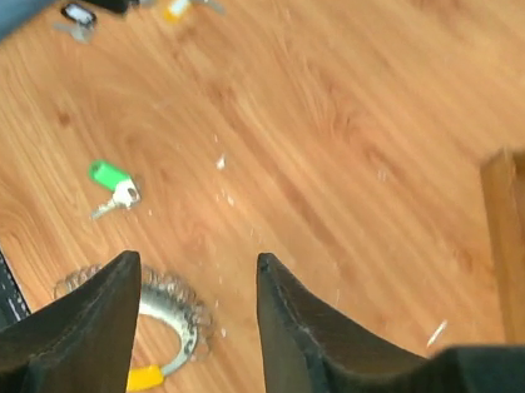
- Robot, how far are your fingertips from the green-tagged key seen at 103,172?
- approx 0.357 metres
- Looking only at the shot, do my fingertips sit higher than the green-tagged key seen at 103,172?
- no
